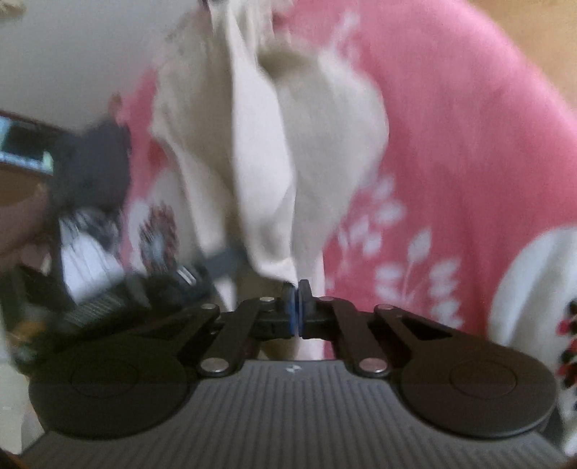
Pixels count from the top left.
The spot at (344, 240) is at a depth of 7.9 in.
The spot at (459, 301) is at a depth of 5.8 in.
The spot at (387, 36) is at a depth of 7.9 in.
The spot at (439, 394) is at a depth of 1.8 in.
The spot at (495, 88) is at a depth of 5.6 in.
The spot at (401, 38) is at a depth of 7.5 in.
